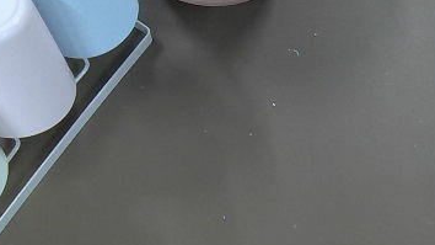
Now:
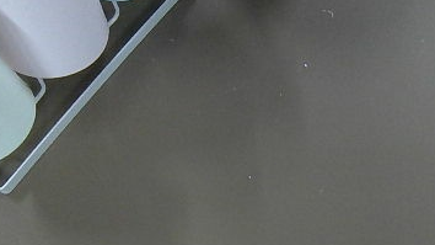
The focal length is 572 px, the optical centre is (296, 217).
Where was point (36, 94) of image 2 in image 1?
[8, 153]
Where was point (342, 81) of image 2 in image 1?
[310, 118]
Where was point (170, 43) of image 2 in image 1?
[140, 90]
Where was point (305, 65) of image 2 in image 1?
[273, 104]
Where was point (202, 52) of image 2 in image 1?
[172, 97]
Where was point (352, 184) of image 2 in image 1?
[324, 217]
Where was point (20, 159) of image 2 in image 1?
out of view
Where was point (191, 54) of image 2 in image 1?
[161, 100]
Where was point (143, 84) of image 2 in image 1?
[116, 132]
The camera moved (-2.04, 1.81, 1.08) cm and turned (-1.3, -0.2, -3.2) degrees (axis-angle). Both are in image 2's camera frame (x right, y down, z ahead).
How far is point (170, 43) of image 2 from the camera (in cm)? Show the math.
Match in image 1: (140, 90)
Lens distortion: small
Corrected for the turn = (140, 90) rotated by (1.3, 0.2, 3.2) degrees = (149, 68)
Disparity in y = 68 - 43 = 25 px
Pixels from centre = 68 - 217 = -149 px
Depth = (focal length × move down - pixels from centre × move ahead) / disparity = (572 × 1.81 - (-149) × 1.08) / 25 = (1035.32 - (-160.92)) / 25 = 1196.24 / 25 = 47.8 cm
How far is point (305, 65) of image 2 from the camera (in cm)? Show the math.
Match in image 1: (273, 104)
Lens distortion: small
Corrected for the turn = (273, 104) rotated by (1.3, 0.2, 3.2) degrees = (282, 89)
Disparity in y = 89 - 65 = 24 px
Pixels from centre = 89 - 217 = -128 px
Depth = (focal length × move down - pixels from centre × move ahead) / disparity = (572 × 1.81 - (-128) × 1.08) / 24 = (1035.32 - (-138.24)) / 24 = 1173.56 / 24 = 48.9 cm
